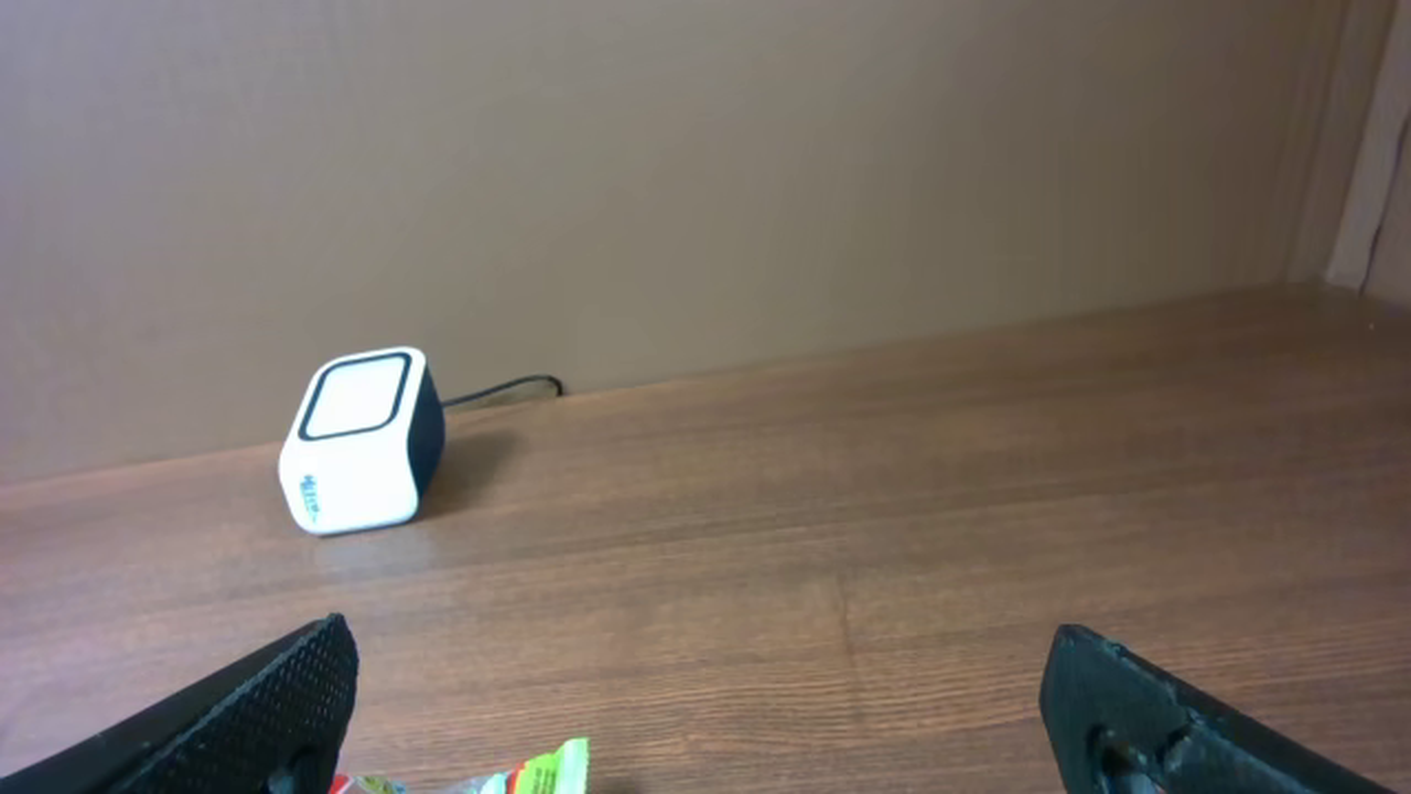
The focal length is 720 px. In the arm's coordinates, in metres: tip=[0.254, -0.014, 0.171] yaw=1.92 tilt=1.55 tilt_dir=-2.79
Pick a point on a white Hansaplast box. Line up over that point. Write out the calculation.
White Hansaplast box: at (364, 442)
Where the gripper would land: below the picture
Offset right in the picture ≈ -0.245 m
Offset up in the picture ≈ 0.338 m
Picture right, in the arm's axes = (cos(yaw), sin(yaw)) = (cos(1.92), sin(1.92)) = (-0.342, 0.940)
Picture up, in the arm's axes = (-sin(yaw), cos(yaw)) = (-0.940, -0.342)
Move = offset right × picture right + offset up × picture up = -0.245 × (-0.342, 0.940) + 0.338 × (-0.940, -0.342) = (-0.234, -0.346) m
New position = tip + move = (0.254, -0.014) + (-0.234, -0.346) = (0.020, -0.360) m
Distance to move = √((-0.234)² + (-0.346)²) = 0.418 m
Lined up before the move (within 0.02 m)? 0.418 ≥ 0.02, so no
